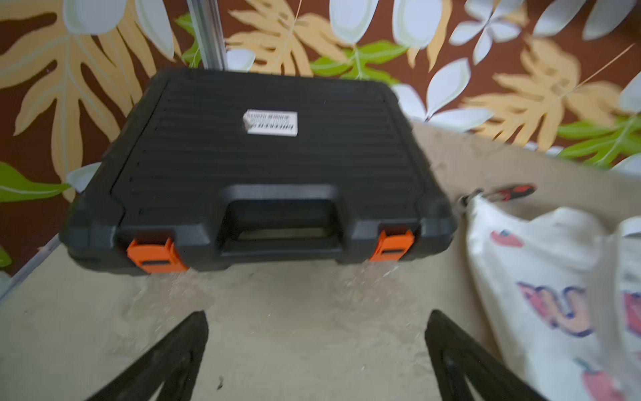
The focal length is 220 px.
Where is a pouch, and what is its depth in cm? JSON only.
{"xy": [540, 278], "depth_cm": 24.5}
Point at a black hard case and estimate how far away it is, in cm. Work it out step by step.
Position in the image: (264, 166)
Edge pixels: (90, 175), (426, 157)
Apparent size = sqrt((426 - 90)**2 + (175 - 157)**2) = 336 px
Real size ~ 35.0 cm
Distance from the camera = focal length * real size / apparent size = 220 * 35.0 / 336 = 22.9 cm
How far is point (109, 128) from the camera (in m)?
0.32
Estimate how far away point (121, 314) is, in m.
0.21
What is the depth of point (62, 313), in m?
0.21
